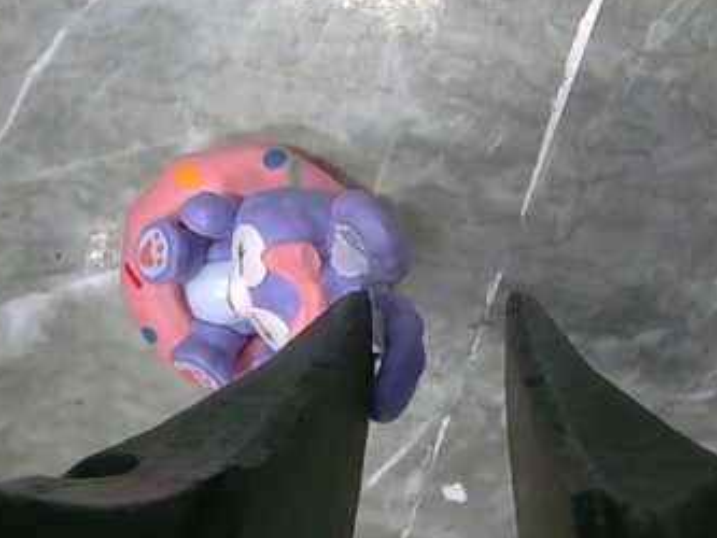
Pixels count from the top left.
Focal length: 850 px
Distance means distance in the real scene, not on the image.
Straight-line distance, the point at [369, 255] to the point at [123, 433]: 5 in.
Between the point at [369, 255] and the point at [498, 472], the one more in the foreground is the point at [369, 255].
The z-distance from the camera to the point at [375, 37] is 8 in.
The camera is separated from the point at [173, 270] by 7 in.
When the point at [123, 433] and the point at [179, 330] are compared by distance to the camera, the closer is the point at [179, 330].
